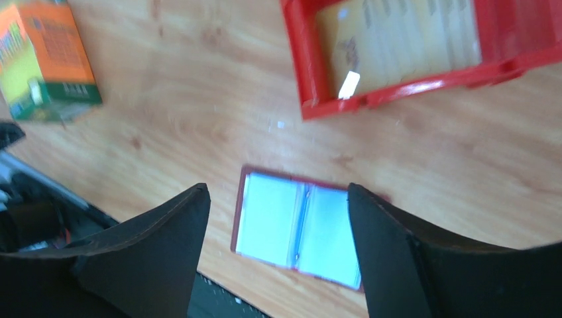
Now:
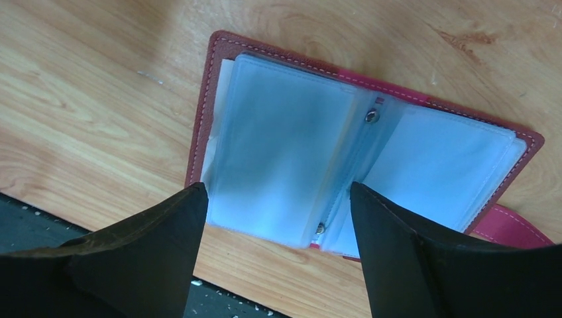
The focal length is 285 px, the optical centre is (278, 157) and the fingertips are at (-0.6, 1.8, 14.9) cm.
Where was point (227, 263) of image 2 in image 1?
[255, 285]
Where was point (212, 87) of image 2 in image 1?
[242, 187]
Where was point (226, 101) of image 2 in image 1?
[247, 192]
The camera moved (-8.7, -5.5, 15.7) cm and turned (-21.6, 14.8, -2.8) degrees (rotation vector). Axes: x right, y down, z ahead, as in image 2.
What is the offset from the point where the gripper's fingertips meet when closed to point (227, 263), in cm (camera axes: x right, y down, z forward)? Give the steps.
Same point in image 1: (255, 285)
Lens distortion: small
Corrected for the turn = (255, 285) rotated by (21.6, -14.8, 2.8) degrees = (179, 170)
Shift in y = 170 - 263 = -93 px
Pixels from centre = 170 - 157 = 13 px
Depth = (focal length * move down - pixels from centre * move ahead) / shift = (285 * (-5.5) - 13 * 15.7) / (-93) = (-1567.5 - 204.1) / (-93) = -1771.6 / (-93) = 19.0 cm
Right of the camera = (x - centre x) * depth / focal length = (227 - 278) * 19.0 / 285 = -3.4 cm
Down from the camera = (y - centre y) * depth / focal length = (263 - 157) * 19.0 / 285 = 7.1 cm
From the fingertips = (right, down, depth) - fingertips = (-3.4, 7.1, 19.0) - (-0.6, 1.8, 14.9) = (-2.8, 5.3, 4.1) cm
Between the fingers? no
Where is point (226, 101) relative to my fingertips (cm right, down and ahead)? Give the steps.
Same point in image 1: (247, 192)
Lens distortion: small
Corrected for the turn = (247, 192) rotated by (21.6, -14.8, 2.8) degrees = (167, 77)
Shift in x = 167 - 226 = -59 px
Pixels from centre = 167 - 278 = -111 px
Depth = (focal length * move right - pixels from centre * move ahead) / shift = (285 * (-8.7) - (-111) * 15.7) / (-59) = (-2479.5 - (-1742.7)) / (-59) = -736.8 / (-59) = 12.5 cm
Right of the camera = (x - centre x) * depth / focal length = (226 - 278) * 12.5 / 285 = -2.3 cm
Down from the camera = (y - centre y) * depth / focal length = (101 - 157) * 12.5 / 285 = -2.5 cm
From the fingertips = (right, down, depth) - fingertips = (-2.3, -2.5, 12.5) - (-0.6, 1.8, 14.9) = (-1.7, -4.3, -2.4) cm
Between the fingers? no
